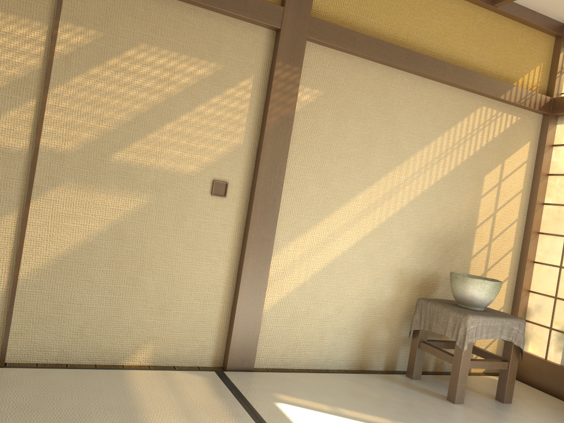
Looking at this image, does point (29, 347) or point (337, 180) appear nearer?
point (29, 347)

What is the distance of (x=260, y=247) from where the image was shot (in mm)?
3378

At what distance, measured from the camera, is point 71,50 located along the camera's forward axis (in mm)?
2926

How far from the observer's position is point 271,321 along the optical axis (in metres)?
3.53

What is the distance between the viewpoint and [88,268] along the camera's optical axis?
3042 millimetres

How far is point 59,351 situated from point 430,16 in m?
3.41

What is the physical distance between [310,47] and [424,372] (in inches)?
102

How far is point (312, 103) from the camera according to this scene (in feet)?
11.6

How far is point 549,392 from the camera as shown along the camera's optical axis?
13.3 feet

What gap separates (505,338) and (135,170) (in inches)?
104

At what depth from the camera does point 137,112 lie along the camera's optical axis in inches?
122

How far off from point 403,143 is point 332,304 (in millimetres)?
1299

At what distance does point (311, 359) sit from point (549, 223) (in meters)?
2.32

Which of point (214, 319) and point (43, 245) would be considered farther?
point (214, 319)

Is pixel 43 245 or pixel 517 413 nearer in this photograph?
pixel 43 245

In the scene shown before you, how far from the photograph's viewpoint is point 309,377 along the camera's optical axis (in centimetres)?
346

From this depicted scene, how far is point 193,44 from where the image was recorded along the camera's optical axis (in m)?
3.19

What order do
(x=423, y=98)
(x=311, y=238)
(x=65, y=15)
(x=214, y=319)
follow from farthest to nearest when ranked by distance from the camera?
(x=423, y=98), (x=311, y=238), (x=214, y=319), (x=65, y=15)

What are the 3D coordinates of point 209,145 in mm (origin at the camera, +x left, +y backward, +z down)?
(459, -3276, -419)

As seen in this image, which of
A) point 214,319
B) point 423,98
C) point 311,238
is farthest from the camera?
point 423,98

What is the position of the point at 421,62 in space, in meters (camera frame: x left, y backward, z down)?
(-1.02, -3.79, -1.09)

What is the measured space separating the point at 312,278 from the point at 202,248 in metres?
0.82

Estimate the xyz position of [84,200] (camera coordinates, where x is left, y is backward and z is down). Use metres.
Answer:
(1.14, -3.01, -0.06)
